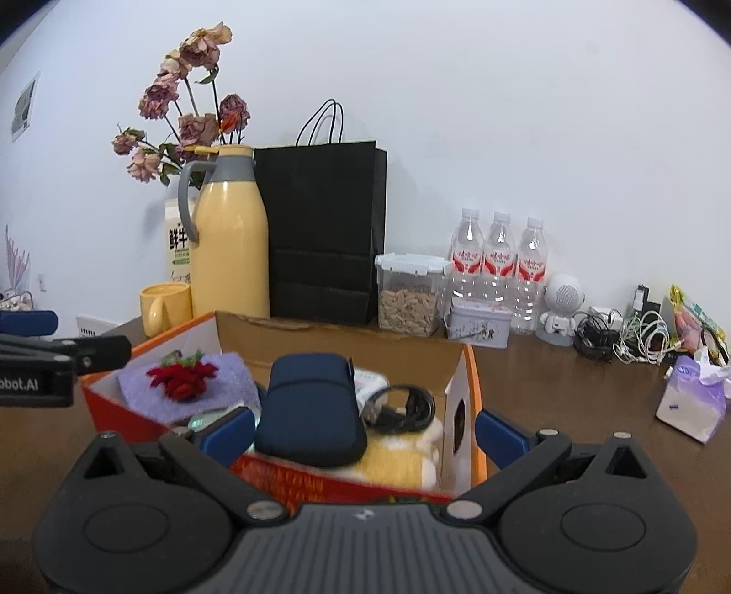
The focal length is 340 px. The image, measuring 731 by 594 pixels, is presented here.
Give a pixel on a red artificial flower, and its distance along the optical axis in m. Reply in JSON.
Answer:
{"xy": [182, 376], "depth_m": 0.240}

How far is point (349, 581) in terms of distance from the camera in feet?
0.127

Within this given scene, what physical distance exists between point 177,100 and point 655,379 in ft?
4.116

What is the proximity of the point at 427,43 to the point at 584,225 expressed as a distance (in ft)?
1.607

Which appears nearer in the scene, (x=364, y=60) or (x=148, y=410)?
(x=148, y=410)

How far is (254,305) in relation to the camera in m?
0.540

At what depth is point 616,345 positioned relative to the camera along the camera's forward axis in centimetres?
53.3

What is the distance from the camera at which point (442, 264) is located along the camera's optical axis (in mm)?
552

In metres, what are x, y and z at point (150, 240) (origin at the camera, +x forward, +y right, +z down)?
(0.806, -0.618, -0.255)

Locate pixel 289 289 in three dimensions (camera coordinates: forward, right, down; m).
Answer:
(0.625, -0.145, -0.075)

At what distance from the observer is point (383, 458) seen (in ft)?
0.666

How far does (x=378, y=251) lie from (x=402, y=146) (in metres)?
0.226

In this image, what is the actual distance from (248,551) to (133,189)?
3.588ft

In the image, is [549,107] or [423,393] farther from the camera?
[549,107]

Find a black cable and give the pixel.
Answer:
(405, 407)

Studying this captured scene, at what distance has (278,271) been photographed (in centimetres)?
62.4

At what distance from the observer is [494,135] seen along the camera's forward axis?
1.788 feet

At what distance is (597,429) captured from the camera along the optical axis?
0.321 meters

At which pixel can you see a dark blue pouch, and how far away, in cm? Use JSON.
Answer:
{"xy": [311, 401], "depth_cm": 22.8}

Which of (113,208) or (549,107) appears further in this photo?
(113,208)

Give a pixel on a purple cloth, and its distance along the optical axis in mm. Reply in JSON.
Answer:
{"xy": [228, 365], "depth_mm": 334}

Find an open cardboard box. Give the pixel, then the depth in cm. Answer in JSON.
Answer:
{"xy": [471, 392], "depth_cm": 27.2}
